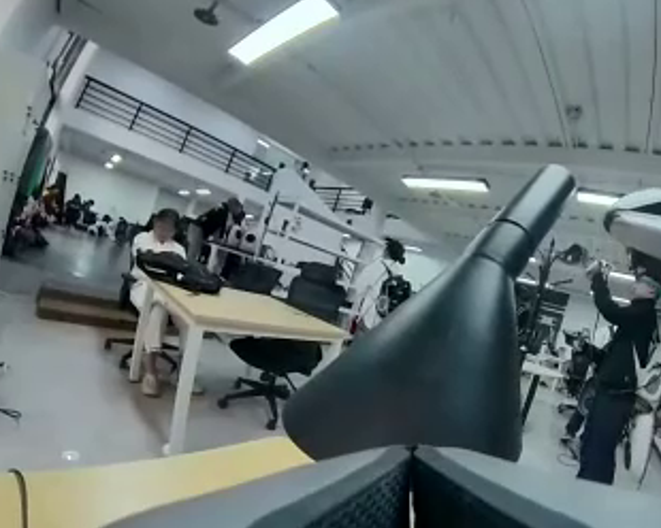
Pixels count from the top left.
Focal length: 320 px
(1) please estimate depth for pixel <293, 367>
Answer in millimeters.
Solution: roughly 2107 millimeters
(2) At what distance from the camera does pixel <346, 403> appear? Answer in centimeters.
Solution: roughly 15.5 centimeters
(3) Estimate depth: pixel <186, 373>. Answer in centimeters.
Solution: roughly 141.4 centimeters
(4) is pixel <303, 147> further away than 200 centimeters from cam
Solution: yes
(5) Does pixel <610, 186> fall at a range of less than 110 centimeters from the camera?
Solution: no
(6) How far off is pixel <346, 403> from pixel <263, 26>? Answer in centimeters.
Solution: roughly 248.2 centimeters
